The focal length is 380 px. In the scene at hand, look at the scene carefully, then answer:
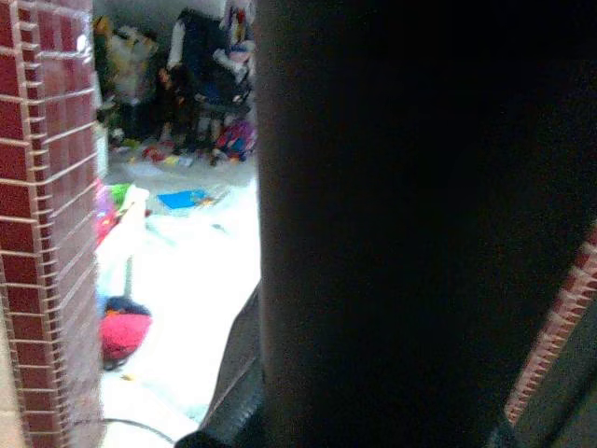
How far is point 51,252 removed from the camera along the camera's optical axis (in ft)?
1.652

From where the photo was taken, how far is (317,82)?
0.070 metres

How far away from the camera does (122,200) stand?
1.056 meters

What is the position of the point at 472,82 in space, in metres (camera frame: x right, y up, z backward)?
(0.031, 0.024, -0.067)

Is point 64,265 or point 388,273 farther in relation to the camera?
point 64,265

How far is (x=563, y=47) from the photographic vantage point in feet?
0.218

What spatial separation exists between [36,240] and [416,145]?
21.67 inches

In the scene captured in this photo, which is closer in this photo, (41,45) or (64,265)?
(41,45)

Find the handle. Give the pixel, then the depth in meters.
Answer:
[391, 225], 0.071 meters

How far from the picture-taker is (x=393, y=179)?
70mm

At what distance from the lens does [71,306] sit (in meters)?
0.592

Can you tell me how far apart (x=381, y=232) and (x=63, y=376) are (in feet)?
2.298

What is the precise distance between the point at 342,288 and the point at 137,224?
3.733ft

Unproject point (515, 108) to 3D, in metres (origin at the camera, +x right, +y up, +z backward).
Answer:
(0.039, 0.020, -0.067)

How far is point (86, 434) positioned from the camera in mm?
755

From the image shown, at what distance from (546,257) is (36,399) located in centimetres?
76.1

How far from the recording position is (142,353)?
1.108 meters

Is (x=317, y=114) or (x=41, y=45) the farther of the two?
(x=41, y=45)
